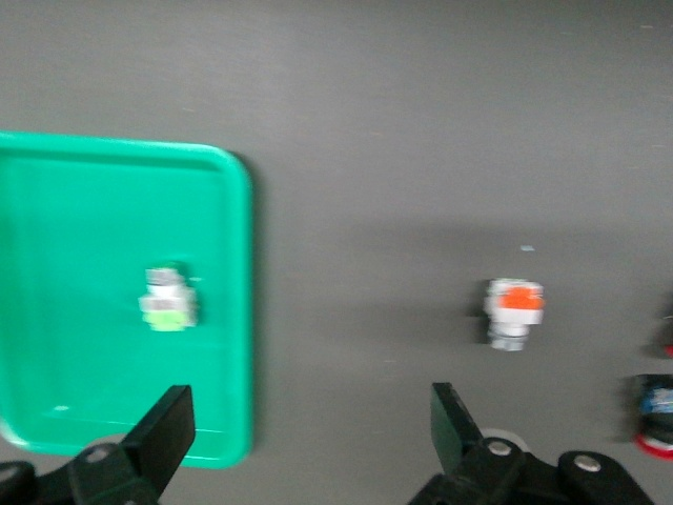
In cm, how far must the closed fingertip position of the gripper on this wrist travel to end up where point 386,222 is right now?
24.0

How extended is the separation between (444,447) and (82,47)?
1.372 ft

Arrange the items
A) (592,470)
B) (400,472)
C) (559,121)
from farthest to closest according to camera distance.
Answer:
(400,472)
(559,121)
(592,470)

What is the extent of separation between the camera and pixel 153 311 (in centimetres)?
38.0

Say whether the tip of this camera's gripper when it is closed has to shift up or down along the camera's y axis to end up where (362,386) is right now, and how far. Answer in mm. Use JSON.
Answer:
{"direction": "down", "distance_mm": 73}

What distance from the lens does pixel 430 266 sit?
15.26 inches

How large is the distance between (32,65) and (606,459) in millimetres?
478

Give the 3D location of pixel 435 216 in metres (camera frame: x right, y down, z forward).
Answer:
(0.088, -0.037, 0.375)

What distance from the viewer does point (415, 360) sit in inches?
16.31

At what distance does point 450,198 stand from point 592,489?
30.4 cm

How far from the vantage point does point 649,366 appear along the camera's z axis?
403mm

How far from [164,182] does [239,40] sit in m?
0.142

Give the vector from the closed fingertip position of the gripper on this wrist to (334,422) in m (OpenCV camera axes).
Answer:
(0.005, 0.116, 0.274)

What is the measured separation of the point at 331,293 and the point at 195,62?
24.0 centimetres

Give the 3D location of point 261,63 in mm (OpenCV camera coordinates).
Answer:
(-67, -166, 348)

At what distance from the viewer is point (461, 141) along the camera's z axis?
0.357 meters

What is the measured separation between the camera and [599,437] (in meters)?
0.426

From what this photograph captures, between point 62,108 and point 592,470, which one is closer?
point 592,470

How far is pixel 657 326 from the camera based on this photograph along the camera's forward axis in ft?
1.285

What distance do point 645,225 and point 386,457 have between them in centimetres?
34.6

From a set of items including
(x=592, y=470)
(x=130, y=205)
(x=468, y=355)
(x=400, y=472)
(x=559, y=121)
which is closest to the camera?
(x=592, y=470)

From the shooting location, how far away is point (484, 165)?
0.361 m

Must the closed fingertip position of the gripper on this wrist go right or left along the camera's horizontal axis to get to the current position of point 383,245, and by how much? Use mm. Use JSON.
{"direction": "right", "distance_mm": 51}

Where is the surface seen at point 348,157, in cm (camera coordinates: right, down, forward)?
(0.8, -8.9, 36.5)

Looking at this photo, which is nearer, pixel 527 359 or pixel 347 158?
pixel 347 158

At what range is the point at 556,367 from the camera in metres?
0.408

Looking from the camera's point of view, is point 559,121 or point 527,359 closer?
point 559,121
